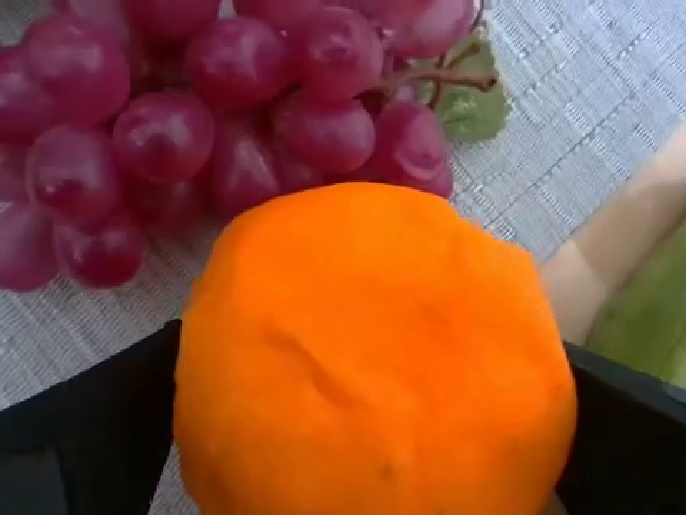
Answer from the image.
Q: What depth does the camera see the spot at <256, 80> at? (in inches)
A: About 4 in.
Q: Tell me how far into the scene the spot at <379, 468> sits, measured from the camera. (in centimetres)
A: About 6 cm.
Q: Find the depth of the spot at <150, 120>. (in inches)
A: About 3 in.
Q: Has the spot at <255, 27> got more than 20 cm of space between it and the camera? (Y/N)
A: N.
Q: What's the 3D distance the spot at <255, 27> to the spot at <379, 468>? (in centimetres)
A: About 8 cm.
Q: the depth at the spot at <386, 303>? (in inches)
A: About 3 in.
